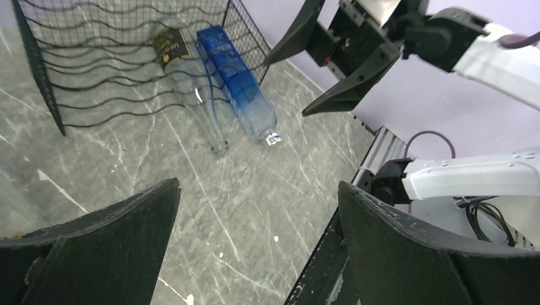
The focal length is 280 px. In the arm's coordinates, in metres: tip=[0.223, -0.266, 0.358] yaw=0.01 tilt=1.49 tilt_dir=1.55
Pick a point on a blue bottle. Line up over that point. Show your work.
Blue bottle: at (239, 89)
Spot straight below the gripper: (178, 281)
Error right in the image ~ 0.041 m
Error up in the image ~ 0.349 m
Image right, in the arm's axes = (cos(yaw), sin(yaw)) = (cos(0.01), sin(0.01)) = (1.000, 0.010)
Image up, in the arm's axes = (-sin(yaw), cos(yaw)) = (-0.010, 1.000)
Move = error right * image right + error up * image up = 0.041 * (1.000, 0.010) + 0.349 * (-0.010, 1.000) = (0.038, 0.349) m
Goal = tip + move = (0.223, -0.266) + (0.038, 0.349) = (0.261, 0.083) m
Length of the move = sqrt(0.038**2 + 0.349**2) = 0.351 m
Lined up before the move (within 0.02 m)? 0.351 >= 0.02, so no
